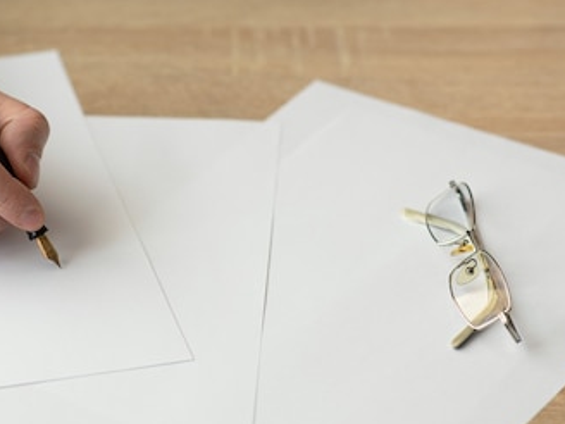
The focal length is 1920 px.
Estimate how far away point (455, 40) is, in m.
1.144
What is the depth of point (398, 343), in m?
0.902
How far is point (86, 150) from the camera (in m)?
1.042
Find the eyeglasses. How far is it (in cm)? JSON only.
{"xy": [474, 264], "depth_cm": 93.8}
